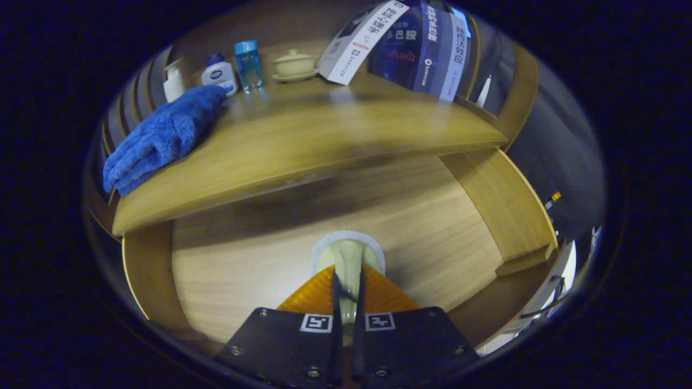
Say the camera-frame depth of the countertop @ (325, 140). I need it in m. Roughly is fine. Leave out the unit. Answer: 0.12
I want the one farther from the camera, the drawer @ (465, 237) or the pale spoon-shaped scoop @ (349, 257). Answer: drawer
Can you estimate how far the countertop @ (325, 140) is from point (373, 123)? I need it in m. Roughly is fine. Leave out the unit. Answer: 0.05
